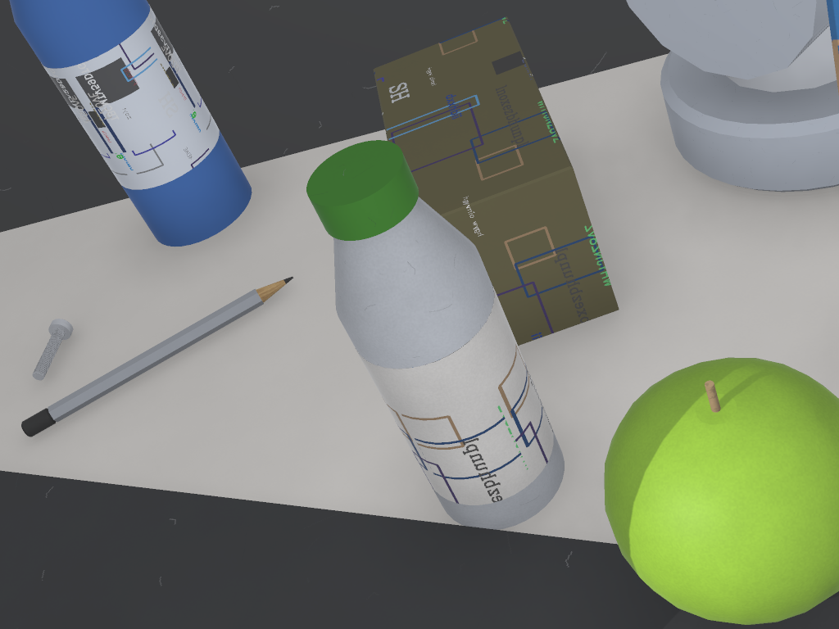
As far as I can tell, the box at x=498, y=174 is 41.9 cm from the camera.
Relative to the camera, the pencil at x=149, y=359 sits at a depth of 53.1 cm.
Measured in 3D, the distance from the pencil at x=149, y=359 to the bolt at x=57, y=334 is 7.1 cm.
Measured from the camera, the bottle at x=435, y=341 is 33.6 cm away.
The depth of the bolt at x=57, y=334 is 57.2 cm.
Relative to the camera, pixel x=499, y=29 sits at a depth of 50.0 cm.
Pixel x=814, y=604 appears at a camera distance of 30.6 cm.
